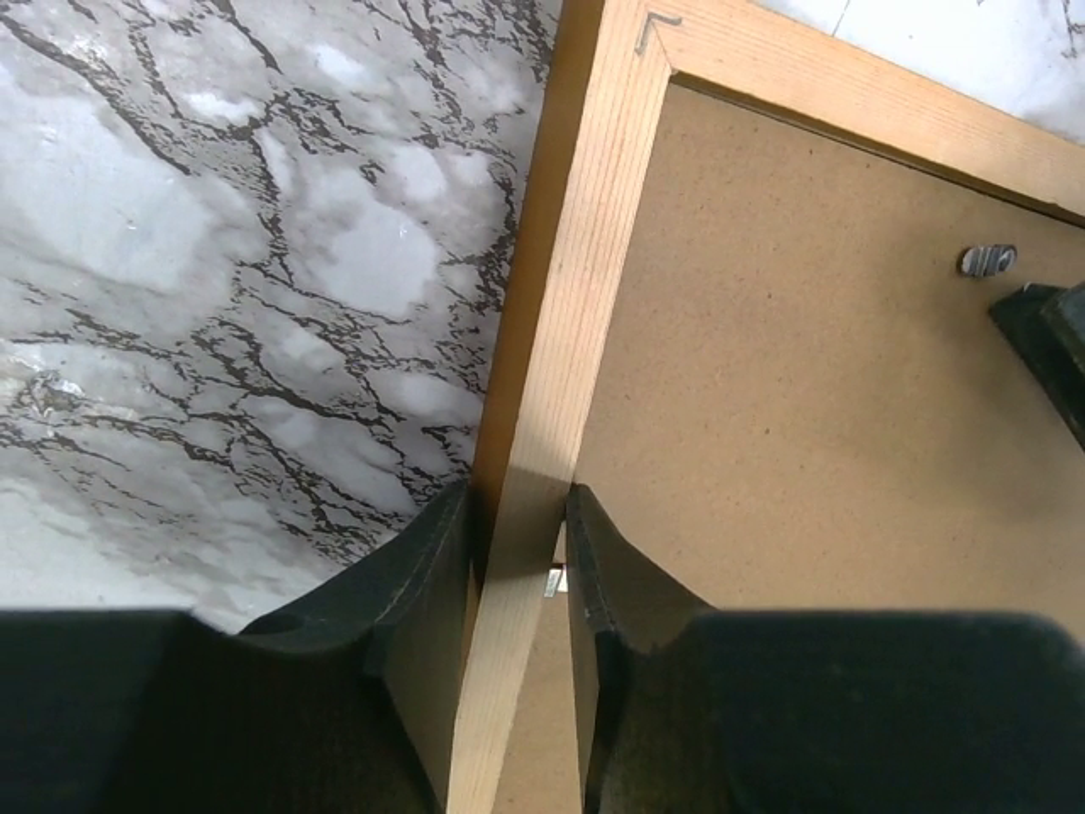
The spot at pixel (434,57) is 0 inches above the table.
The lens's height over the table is 5 inches.
